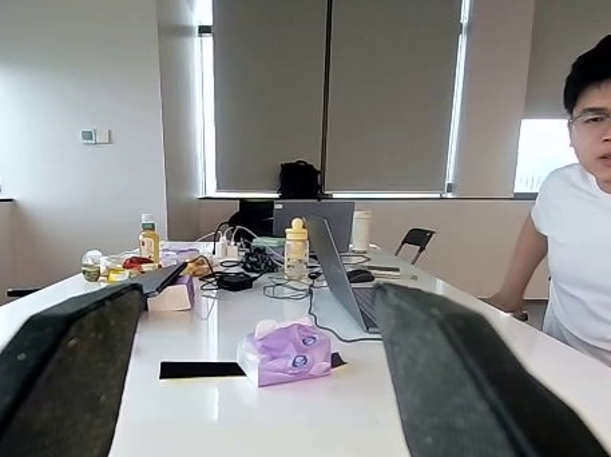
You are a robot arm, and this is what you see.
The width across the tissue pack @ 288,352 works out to eight centimetres.
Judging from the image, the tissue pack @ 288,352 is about fourteen centimetres long.
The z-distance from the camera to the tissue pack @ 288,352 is fifty-seven centimetres.
